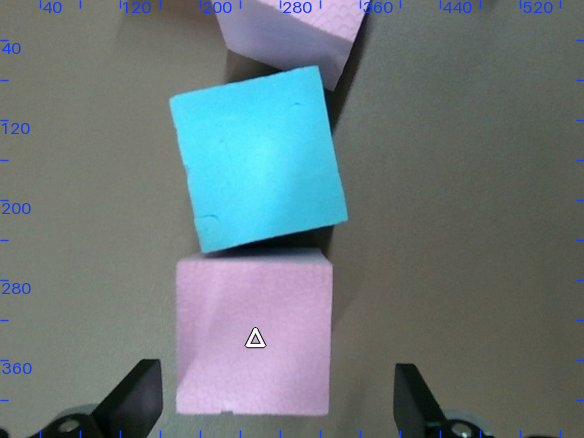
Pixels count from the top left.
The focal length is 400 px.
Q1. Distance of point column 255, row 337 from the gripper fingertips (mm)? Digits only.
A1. 28

